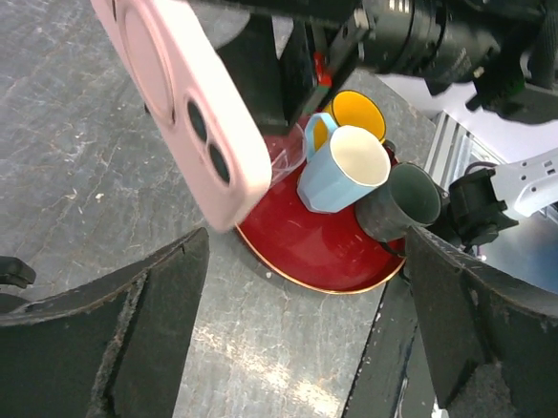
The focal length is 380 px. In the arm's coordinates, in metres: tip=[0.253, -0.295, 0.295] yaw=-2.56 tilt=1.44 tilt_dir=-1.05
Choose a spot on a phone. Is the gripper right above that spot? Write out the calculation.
Phone: pixel (213, 138)
Going straight down, the gripper lands at: (185, 343)
Error right in the picture ≈ -0.045 m (as if seen from straight overhead; perspective puts the point's pixel right of the landing spot)
Error up in the picture ≈ 0.020 m
Picture right, in the arm's axes = (cos(yaw), sin(yaw)) = (cos(-2.56), sin(-2.56)) = (-0.836, -0.549)
Picture up, in the arm's axes = (-sin(yaw), cos(yaw)) = (0.549, -0.836)
Move = error right * picture right + error up * picture up = -0.045 * (-0.836, -0.549) + 0.020 * (0.549, -0.836) = (0.049, 0.008) m
Target = tip + move = (0.253, -0.295) + (0.049, 0.008) = (0.302, -0.287) m
Distance to move = sqrt(0.049^2 + 0.008^2) = 0.050 m
Lined up (within 0.02 m)? 0.050 >= 0.02, so no
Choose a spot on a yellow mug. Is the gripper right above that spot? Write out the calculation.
Yellow mug: pixel (351, 108)
Going straight down, the gripper lands at: (185, 343)
Error right in the picture ≈ 0.159 m
Error up in the picture ≈ 0.306 m
Picture right, in the arm's axes = (cos(yaw), sin(yaw)) = (cos(-2.56), sin(-2.56)) = (-0.836, -0.549)
Picture up, in the arm's axes = (-sin(yaw), cos(yaw)) = (0.549, -0.836)
Move = error right * picture right + error up * picture up = 0.159 * (-0.836, -0.549) + 0.306 * (0.549, -0.836) = (0.035, -0.343) m
Target = tip + move = (0.253, -0.295) + (0.035, -0.343) = (0.288, -0.638) m
Distance to move = sqrt(0.035^2 + (-0.343)^2) = 0.345 m
Lined up (within 0.02 m)? 0.345 >= 0.02, so no
